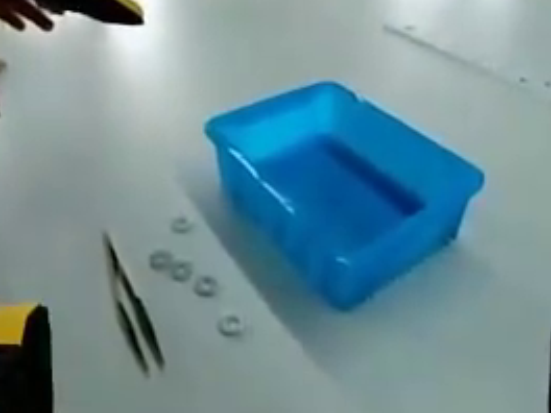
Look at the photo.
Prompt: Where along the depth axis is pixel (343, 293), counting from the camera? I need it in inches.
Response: 9.4 inches.

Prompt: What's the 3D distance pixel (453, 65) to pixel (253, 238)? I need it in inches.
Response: 14.2 inches.

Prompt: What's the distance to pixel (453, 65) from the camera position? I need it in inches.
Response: 19.4 inches.

